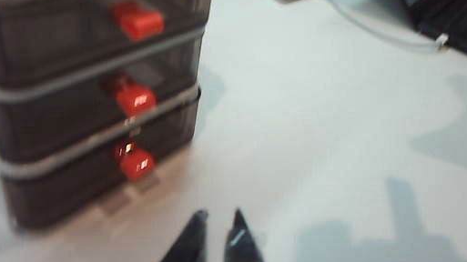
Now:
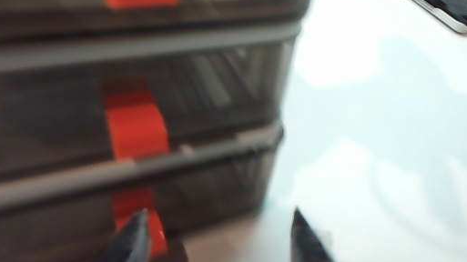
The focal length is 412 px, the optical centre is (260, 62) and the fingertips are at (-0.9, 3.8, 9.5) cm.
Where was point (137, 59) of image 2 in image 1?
[131, 62]
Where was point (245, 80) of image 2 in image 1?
[170, 63]
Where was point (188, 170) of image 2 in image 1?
[155, 121]
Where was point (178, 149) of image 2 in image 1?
[150, 110]
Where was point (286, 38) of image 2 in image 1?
[198, 35]
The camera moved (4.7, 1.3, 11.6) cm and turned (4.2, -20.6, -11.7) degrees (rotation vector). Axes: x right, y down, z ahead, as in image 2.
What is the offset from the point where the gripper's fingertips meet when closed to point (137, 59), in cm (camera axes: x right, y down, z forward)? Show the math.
Match in image 1: (131, 62)
Lens distortion: small
With the camera's turn undone = (131, 62) rotated by (-4.2, 20.6, 11.7) degrees = (282, 81)
Shift in x = 282 - 137 = 145 px
Pixels from centre = 282 - 260 = 22 px
Depth = (focal length * move right - pixels from centre * move ahead) / shift = (412 * 4.7 - 22 * 11.6) / 145 = (1936.4 - 255.2) / 145 = 1681.2 / 145 = 11.6 cm
Right of the camera = (x - centre x) * depth / focal length = (137 - 260) * 11.6 / 412 = -3.5 cm
Down from the camera = (y - centre y) * depth / focal length = (59 - 62) * 11.6 / 412 = -0.1 cm
From the fingertips = (right, down, depth) - fingertips = (-3.5, -0.1, 11.6) - (-0.9, 3.8, 9.5) = (-2.6, -3.9, 2.1) cm
If I closed now, would that point be between the fingertips? no
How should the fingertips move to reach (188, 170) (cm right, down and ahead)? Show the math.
Match in image 1: (155, 121)
Lens distortion: small
With the camera's turn undone = (155, 121) rotated by (-4.2, 20.6, 11.7) degrees = (292, 143)
Shift in x = 292 - 188 = 104 px
Pixels from centre = 292 - 260 = 32 px
Depth = (focal length * move right - pixels from centre * move ahead) / shift = (412 * 4.7 - 32 * 11.6) / 104 = (1936.4 - 371.2) / 104 = 1565.2 / 104 = 15.1 cm
Right of the camera = (x - centre x) * depth / focal length = (188 - 260) * 15.1 / 412 = -2.6 cm
Down from the camera = (y - centre y) * depth / focal length = (170 - 62) * 15.1 / 412 = 4.0 cm
From the fingertips = (right, down, depth) - fingertips = (-2.6, 4.0, 15.1) - (-0.9, 3.8, 9.5) = (-1.7, 0.2, 5.6) cm
If I closed now, would that point be between the fingertips? no
